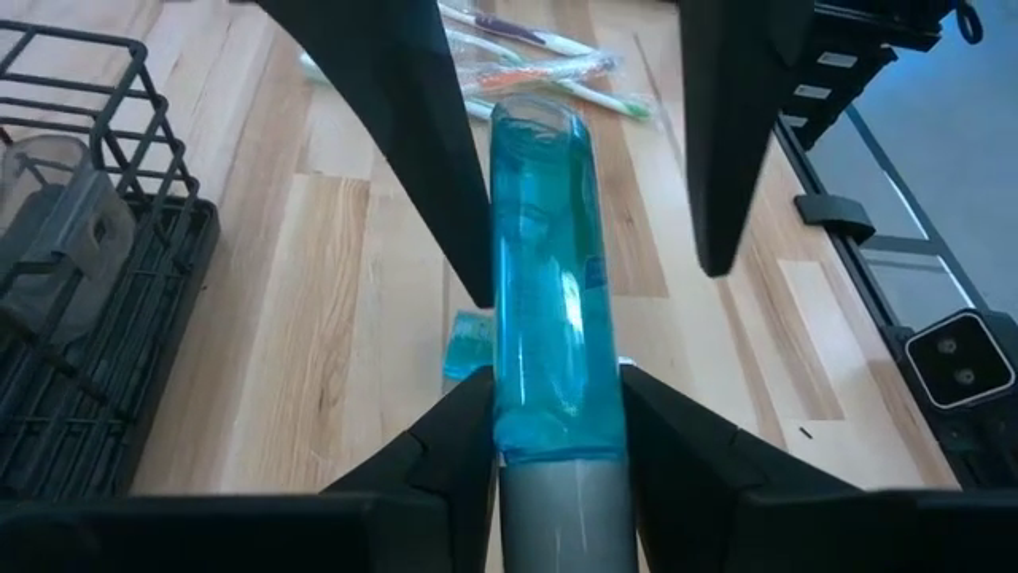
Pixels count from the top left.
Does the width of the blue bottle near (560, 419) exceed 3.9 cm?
No.

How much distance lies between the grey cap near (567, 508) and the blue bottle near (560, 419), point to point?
It comes to 13 mm.

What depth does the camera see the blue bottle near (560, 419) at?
The blue bottle near (560, 419) sits about 82 mm away.

